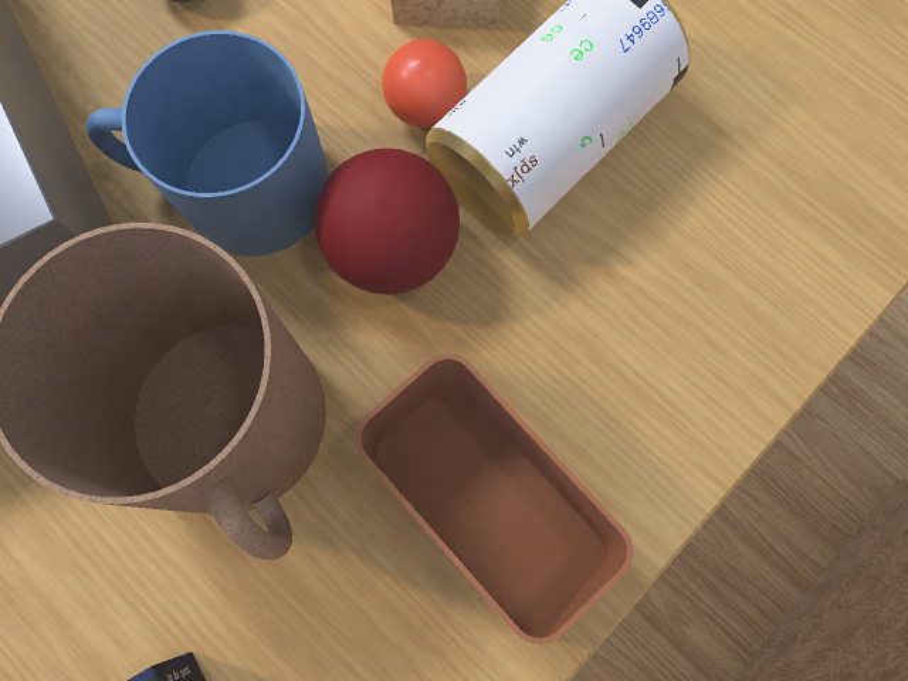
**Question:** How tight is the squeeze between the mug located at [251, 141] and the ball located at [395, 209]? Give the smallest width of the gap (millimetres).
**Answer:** 6 mm

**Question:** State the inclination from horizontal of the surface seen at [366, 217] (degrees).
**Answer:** 22°

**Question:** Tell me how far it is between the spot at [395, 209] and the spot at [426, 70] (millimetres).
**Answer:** 86 mm

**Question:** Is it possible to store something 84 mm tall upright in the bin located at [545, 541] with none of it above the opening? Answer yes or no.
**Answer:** no

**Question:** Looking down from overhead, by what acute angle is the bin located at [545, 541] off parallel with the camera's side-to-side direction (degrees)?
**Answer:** 48°

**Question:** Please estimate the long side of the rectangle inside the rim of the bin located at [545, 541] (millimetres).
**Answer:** 110 mm

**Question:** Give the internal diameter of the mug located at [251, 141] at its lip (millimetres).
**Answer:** 75 mm

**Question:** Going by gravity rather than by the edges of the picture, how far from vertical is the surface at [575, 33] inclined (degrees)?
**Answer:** 74°

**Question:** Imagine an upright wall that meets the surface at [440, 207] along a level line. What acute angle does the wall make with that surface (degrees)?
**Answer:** 39°

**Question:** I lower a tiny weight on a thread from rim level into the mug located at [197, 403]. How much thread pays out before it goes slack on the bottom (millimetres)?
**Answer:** 125 mm

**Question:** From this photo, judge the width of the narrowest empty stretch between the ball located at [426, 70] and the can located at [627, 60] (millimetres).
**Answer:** 6 mm

